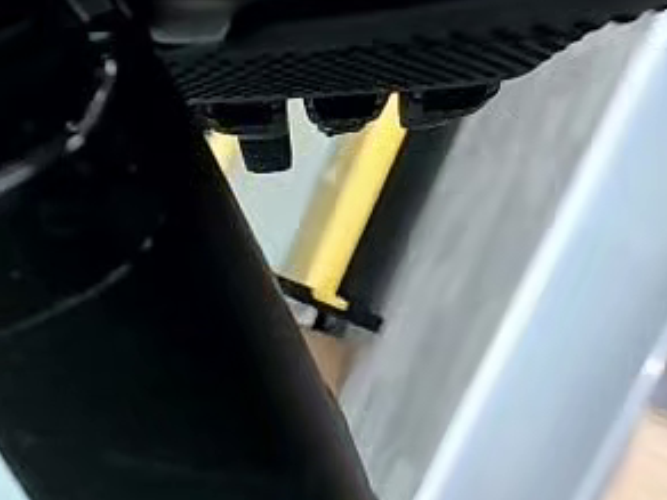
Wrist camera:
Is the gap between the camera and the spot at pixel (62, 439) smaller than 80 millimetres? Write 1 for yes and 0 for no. 1
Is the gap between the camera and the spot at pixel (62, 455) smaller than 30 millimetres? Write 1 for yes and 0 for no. 0
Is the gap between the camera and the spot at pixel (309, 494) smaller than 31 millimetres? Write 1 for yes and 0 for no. 0
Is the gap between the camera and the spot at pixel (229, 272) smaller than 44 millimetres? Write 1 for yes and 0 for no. 0
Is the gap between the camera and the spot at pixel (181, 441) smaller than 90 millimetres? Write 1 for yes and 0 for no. 1
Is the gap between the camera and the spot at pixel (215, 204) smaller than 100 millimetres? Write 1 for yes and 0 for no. 1
